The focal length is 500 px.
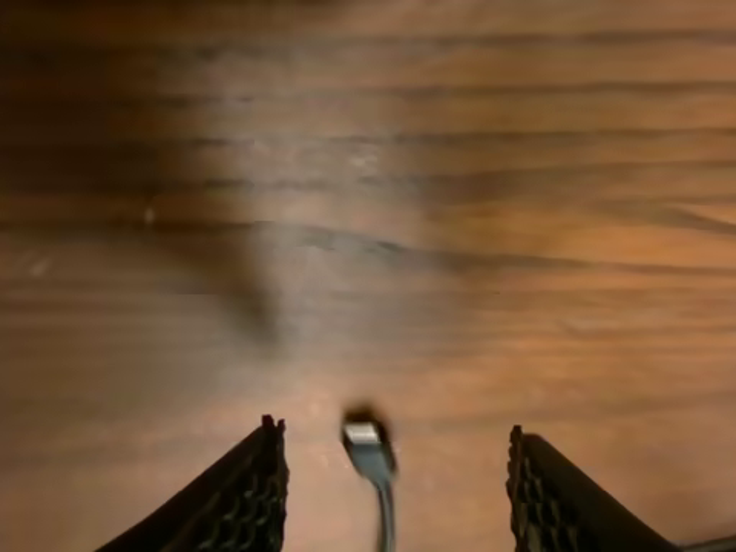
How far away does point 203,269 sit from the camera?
82 mm

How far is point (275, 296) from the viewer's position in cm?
9.0

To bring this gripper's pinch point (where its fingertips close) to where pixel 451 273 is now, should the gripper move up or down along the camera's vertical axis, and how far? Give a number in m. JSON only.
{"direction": "up", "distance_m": 0.034}

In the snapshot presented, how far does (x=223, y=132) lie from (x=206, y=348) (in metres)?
0.048

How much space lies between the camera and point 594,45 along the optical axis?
6.2 centimetres

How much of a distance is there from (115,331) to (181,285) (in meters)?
0.017

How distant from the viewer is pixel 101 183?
0.068 metres

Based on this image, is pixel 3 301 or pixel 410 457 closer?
pixel 3 301

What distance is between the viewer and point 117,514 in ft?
0.493

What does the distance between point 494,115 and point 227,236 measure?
0.142 ft

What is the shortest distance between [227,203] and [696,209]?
0.268 feet

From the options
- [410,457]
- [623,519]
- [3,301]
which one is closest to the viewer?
[623,519]

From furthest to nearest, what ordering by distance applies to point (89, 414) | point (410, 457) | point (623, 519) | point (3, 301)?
point (410, 457), point (89, 414), point (3, 301), point (623, 519)

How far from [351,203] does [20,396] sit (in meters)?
0.078

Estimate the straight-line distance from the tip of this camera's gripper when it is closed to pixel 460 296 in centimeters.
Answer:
3.2

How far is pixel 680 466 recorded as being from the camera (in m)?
0.203

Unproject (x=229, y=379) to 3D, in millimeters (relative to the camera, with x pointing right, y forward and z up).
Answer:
(-29, 106, -22)

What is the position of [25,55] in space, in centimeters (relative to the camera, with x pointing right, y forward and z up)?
(-3.7, 5.6, 2.4)

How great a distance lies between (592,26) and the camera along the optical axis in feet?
0.198

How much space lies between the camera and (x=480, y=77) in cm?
6.4

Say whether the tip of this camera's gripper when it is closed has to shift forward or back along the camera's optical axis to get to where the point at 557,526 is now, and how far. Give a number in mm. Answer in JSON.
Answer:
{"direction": "back", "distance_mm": 26}

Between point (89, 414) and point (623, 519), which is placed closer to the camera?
point (623, 519)

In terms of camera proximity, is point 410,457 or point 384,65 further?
point 410,457

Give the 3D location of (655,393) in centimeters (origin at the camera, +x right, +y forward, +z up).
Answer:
(8.6, 14.3, -3.5)

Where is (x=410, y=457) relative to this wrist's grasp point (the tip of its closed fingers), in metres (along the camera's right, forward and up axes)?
(0.007, 0.056, -0.021)

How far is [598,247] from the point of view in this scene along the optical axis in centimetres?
9.1
